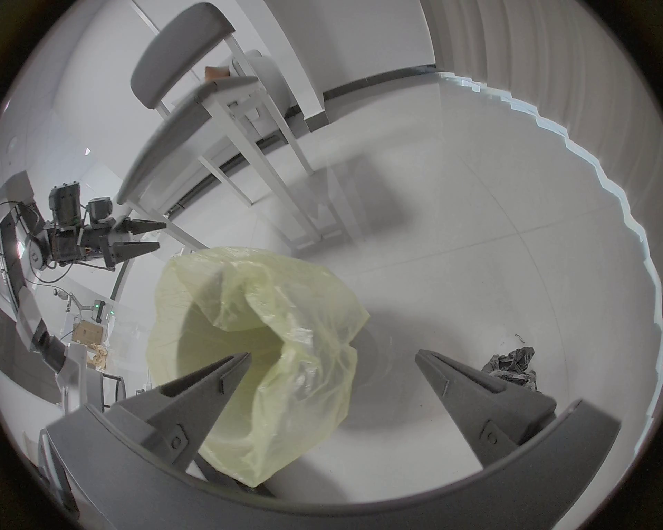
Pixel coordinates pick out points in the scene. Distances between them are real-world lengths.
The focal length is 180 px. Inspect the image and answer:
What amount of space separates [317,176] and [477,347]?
2.403ft

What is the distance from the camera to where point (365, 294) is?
38.2 cm

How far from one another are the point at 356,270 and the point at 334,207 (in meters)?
0.24

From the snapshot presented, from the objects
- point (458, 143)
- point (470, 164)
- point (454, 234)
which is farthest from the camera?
point (458, 143)

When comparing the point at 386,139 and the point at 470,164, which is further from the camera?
the point at 386,139

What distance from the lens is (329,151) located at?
74.9 cm

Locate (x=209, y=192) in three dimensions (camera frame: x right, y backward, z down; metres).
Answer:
(-1.002, -1.244, -0.605)

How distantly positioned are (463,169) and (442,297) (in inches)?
16.10

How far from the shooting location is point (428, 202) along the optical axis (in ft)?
1.38

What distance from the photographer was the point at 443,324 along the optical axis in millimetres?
291

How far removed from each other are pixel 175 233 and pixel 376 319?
560 millimetres

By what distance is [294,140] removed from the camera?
573 millimetres

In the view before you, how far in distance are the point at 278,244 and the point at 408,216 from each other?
40.3 cm

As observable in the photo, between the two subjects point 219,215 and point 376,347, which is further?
point 219,215

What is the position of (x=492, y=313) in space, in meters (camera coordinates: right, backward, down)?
(0.302, -0.256, 0.090)

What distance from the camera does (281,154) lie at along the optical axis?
3.173ft

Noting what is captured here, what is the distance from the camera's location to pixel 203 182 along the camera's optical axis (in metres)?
1.30

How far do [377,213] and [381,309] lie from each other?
26.0 centimetres

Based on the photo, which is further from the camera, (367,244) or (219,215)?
(219,215)

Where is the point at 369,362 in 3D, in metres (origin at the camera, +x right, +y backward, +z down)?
(0.075, -0.319, 0.189)

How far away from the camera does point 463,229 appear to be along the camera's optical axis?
35.0 cm

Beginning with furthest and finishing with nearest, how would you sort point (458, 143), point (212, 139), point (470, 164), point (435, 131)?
point (435, 131)
point (458, 143)
point (470, 164)
point (212, 139)

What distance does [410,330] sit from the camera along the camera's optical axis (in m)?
0.31
